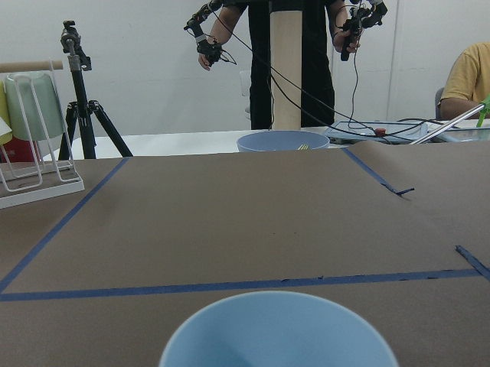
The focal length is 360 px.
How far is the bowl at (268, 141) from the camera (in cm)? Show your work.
Physical size: about 19.9 cm
Edges: (236, 142), (327, 138)
Size in pixels = sqrt((327 - 236)^2 + (142 - 138)^2) = 91 px
Depth = focal length * physical size / size in pixels = 360 * 19.9 / 91 = 78.7 cm
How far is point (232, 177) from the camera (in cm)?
53.5
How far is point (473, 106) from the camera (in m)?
1.406
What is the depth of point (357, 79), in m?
2.439
